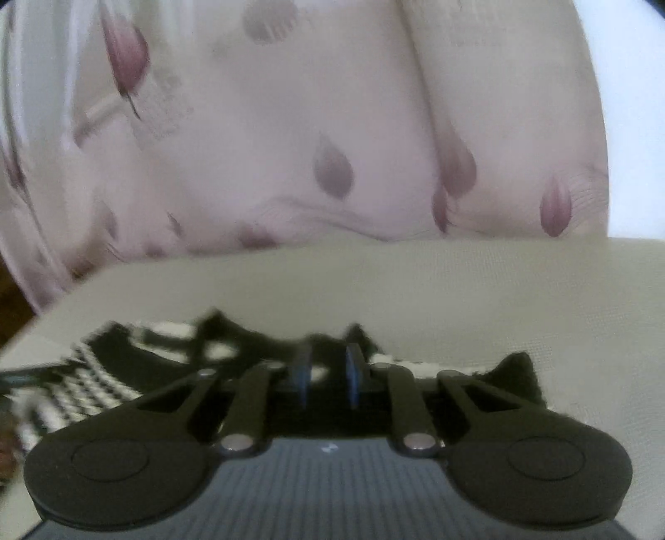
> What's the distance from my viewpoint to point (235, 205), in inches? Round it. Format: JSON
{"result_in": 18}
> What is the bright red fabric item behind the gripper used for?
The fabric item behind the gripper is not bright red; it is black and white.
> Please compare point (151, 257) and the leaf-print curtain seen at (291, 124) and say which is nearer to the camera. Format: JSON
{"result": "leaf-print curtain seen at (291, 124)"}
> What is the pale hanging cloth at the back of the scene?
A curtain
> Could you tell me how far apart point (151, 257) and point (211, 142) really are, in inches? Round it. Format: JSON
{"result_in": 13}
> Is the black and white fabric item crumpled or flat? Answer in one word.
Crumpled
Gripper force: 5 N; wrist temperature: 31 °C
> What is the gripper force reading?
5 N
